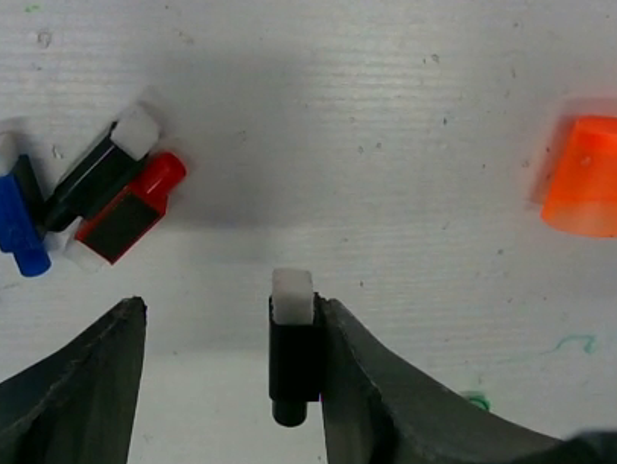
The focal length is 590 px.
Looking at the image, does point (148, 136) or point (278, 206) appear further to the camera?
point (278, 206)

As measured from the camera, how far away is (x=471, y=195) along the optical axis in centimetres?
17.6

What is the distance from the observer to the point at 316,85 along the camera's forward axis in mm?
152

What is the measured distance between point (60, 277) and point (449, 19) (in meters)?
0.131

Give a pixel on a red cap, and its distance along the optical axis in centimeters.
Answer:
[167,171], 15.3 centimeters

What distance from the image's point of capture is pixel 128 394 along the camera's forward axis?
0.413ft

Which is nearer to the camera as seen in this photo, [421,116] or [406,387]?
[406,387]

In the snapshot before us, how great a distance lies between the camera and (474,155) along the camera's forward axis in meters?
0.169

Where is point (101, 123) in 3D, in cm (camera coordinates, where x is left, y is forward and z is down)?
(5.4, 15.1, -2.8)

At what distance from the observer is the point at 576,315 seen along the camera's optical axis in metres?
0.207

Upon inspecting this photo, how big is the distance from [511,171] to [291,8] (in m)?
0.079

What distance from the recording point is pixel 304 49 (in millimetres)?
147

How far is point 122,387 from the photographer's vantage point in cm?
11.8

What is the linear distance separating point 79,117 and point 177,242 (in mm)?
45

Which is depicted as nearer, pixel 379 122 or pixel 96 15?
pixel 96 15

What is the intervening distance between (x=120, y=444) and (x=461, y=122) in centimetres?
11.7

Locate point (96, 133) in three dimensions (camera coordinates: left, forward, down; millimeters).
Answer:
(56, 152, -26)

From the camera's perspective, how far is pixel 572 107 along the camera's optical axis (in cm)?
16.5
